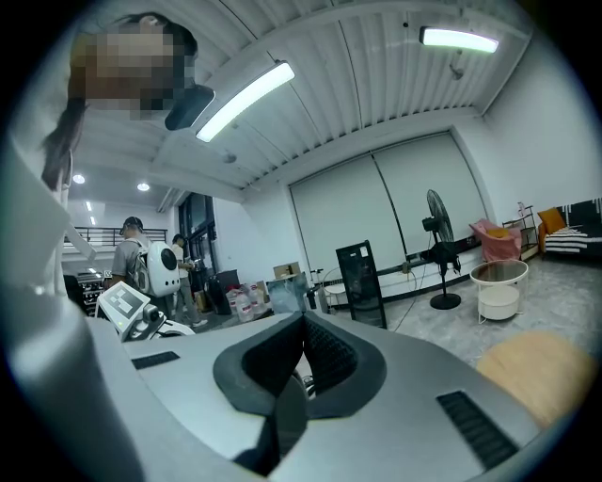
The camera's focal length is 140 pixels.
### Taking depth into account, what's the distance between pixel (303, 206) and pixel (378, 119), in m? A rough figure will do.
About 2.13 m, straight-line.

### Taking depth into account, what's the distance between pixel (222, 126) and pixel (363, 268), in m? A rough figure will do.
About 2.15 m, straight-line.

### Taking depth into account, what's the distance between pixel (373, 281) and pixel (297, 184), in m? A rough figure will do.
About 2.34 m, straight-line.

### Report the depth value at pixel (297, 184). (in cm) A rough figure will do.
I'd estimate 282 cm.

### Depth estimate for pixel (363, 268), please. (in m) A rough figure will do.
Depth: 1.45 m.

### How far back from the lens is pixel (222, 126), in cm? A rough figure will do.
112 cm or so.

